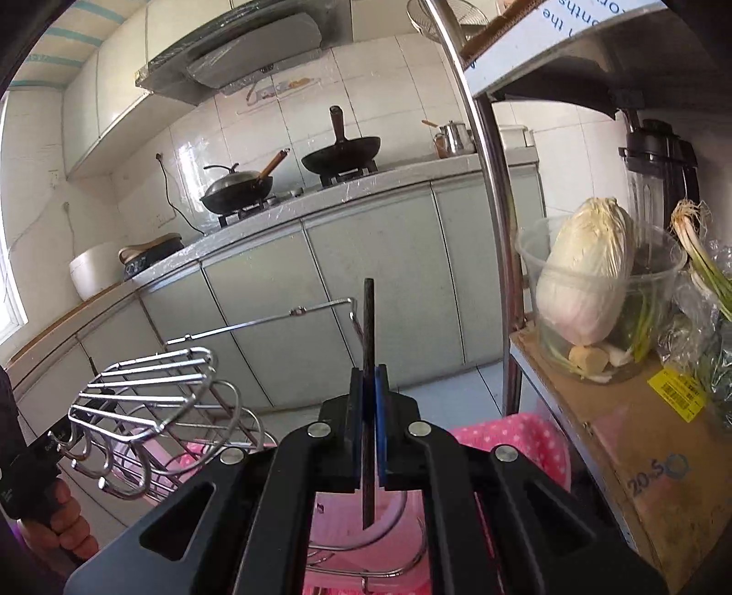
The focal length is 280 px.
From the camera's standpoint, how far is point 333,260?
844mm

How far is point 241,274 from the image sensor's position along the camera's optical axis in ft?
2.808

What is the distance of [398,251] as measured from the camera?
0.836m

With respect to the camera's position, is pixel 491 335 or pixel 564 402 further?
pixel 491 335

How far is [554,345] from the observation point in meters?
0.304

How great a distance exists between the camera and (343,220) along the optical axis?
0.798 meters

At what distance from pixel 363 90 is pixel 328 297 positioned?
102.6 cm

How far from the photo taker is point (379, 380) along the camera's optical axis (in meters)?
0.110

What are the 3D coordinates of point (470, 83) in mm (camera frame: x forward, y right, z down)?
(256, 129, -273)

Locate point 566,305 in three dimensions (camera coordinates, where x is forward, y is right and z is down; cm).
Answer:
(24.1, 20.7, 0.4)

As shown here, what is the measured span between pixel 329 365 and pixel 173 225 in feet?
4.029

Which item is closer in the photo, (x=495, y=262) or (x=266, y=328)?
(x=495, y=262)

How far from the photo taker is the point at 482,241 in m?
0.820

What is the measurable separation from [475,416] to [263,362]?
2.597 ft

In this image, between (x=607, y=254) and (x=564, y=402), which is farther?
(x=564, y=402)

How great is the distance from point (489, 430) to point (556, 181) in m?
0.770

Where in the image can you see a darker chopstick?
(368, 329)

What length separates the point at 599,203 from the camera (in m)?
0.253
